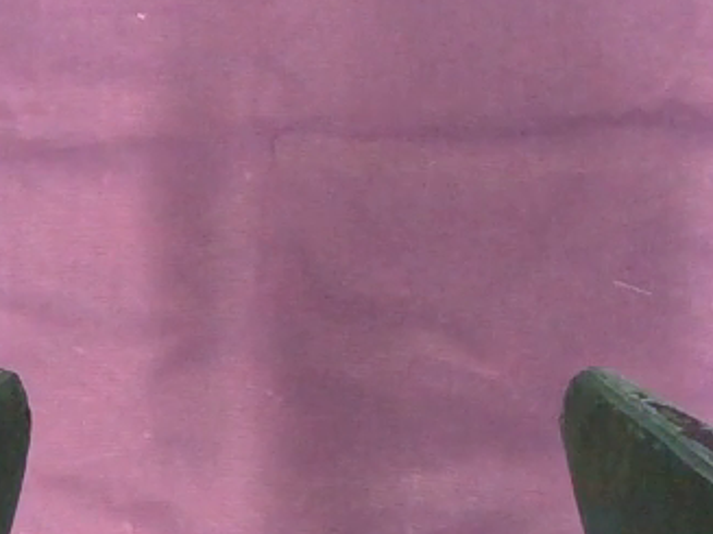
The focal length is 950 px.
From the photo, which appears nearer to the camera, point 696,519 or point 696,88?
point 696,519

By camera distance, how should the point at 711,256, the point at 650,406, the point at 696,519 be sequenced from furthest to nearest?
the point at 711,256 → the point at 650,406 → the point at 696,519

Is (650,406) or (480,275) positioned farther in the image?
(480,275)

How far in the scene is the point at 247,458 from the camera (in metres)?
0.273

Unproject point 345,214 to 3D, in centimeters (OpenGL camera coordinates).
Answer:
(-0.4, 1.5, -27.3)

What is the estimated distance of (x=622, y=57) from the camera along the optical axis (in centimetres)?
27.0

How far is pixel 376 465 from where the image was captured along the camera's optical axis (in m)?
0.272

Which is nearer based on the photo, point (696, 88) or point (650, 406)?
point (650, 406)

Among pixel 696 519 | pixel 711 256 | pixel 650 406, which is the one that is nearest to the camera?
pixel 696 519

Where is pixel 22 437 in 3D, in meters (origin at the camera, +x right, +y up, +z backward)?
(-0.052, -0.027, -0.144)

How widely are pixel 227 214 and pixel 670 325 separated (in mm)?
129

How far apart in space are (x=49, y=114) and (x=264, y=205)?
7.1 cm

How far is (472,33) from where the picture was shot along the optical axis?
0.272m

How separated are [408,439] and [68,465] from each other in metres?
0.101

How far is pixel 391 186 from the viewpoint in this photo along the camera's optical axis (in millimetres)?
272

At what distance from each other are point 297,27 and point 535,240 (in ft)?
0.302

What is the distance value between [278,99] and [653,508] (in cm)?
18.7

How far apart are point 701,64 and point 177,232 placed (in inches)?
6.13

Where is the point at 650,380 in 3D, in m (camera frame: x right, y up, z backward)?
(0.082, -0.032, -0.269)

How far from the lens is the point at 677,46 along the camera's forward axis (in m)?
0.269

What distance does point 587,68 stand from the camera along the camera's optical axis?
0.270m

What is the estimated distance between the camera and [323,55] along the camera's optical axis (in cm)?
27.4

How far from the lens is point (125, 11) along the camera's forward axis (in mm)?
277
